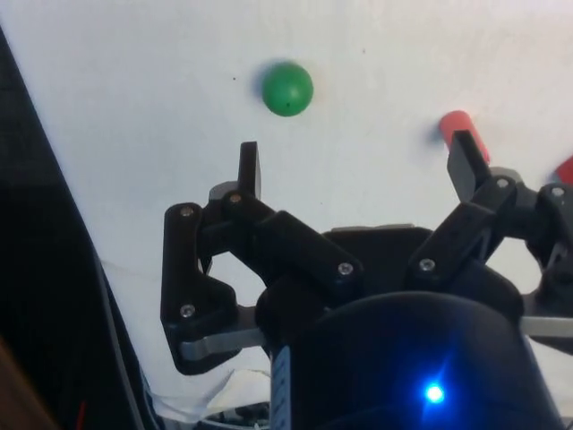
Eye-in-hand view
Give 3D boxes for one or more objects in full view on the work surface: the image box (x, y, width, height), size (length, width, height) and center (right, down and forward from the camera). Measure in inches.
1. green ball: [262, 63, 51, 53], [1.6, 1.3, 1.7], [0.0, -4.3, 18.1] in

